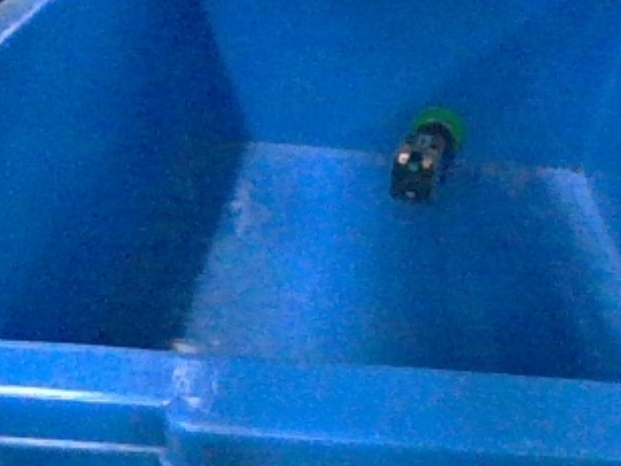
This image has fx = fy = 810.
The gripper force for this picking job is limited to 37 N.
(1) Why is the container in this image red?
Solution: It is not red; it is blue.
(2) Which is at less depth: pixel column 575, row 372 or pixel column 333, row 418?
Solution: pixel column 333, row 418
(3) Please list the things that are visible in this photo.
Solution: A bin and a push-button component.
(4) What's the front-to-back distance from pixel column 351, row 414 to pixel column 315, row 333, relative to the camera? [millimetres] No need to be exact.
Solution: 304
(5) Which of these two is further from the camera: the green button at pixel column 426, row 154, pixel column 210, row 430?
Solution: green button at pixel column 426, row 154
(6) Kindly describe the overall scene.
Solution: The view looks down into a blue plastic bin that is almost empty. A small component with a green round cap and a dark body rests inside, near the far wall. The near rim of the bin runs along the bottom of the image.
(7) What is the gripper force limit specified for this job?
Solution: The gripper force limit is 37 N.
